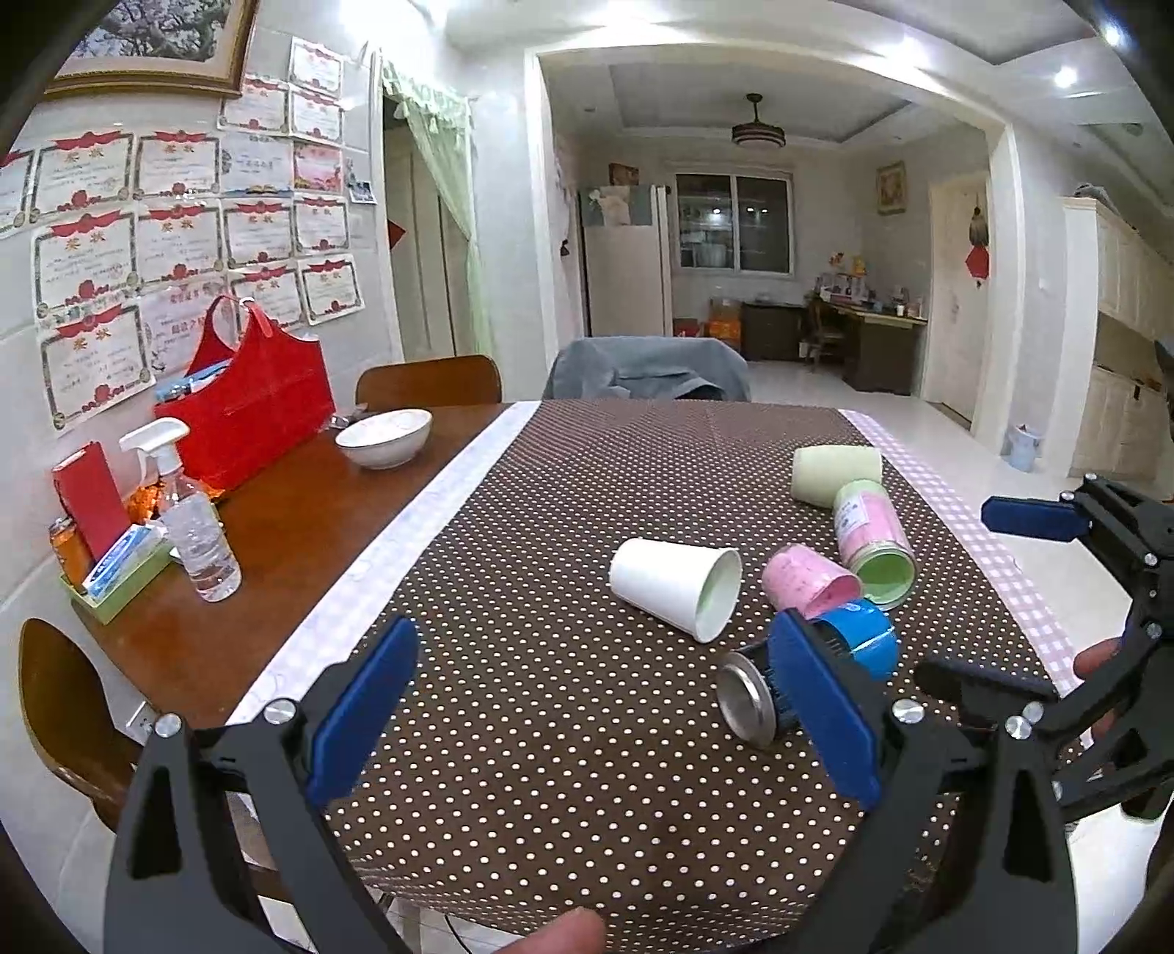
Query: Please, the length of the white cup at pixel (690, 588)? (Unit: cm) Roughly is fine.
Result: About 11 cm, I think.
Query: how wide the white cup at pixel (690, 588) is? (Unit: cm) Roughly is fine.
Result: It measures about 6 cm.
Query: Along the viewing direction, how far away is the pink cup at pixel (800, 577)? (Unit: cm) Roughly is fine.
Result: Close to 31 cm.
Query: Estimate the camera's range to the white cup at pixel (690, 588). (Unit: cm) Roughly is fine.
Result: 30 cm, roughly.
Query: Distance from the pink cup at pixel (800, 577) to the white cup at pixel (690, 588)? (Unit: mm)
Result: ~88 mm
